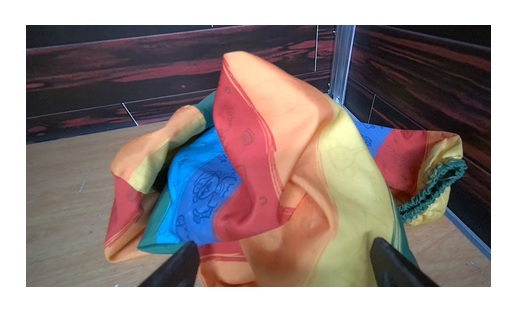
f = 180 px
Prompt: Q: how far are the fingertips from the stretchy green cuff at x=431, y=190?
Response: 153 mm.

